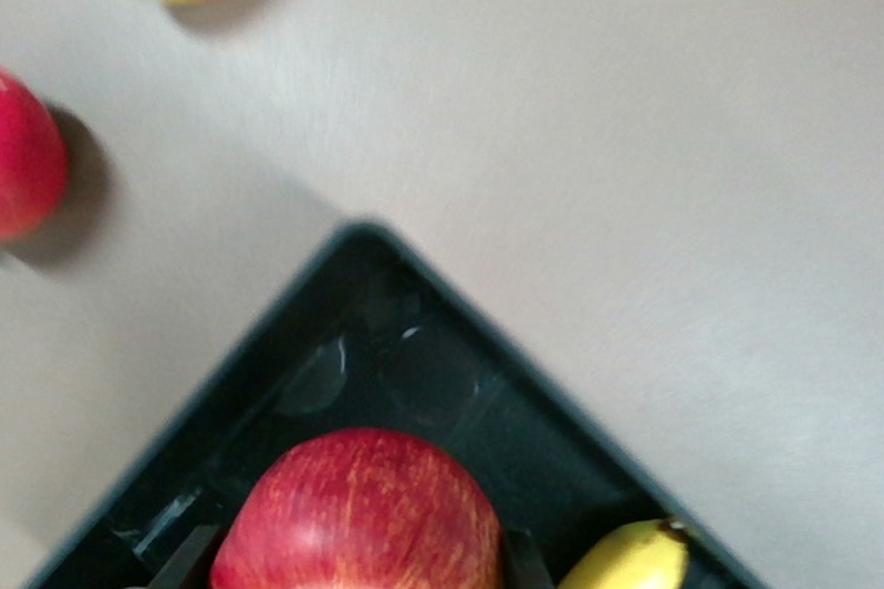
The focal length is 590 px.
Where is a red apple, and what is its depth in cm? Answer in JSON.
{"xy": [357, 533], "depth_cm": 12.4}
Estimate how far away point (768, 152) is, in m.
0.257
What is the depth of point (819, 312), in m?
0.264
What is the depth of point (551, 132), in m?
0.268
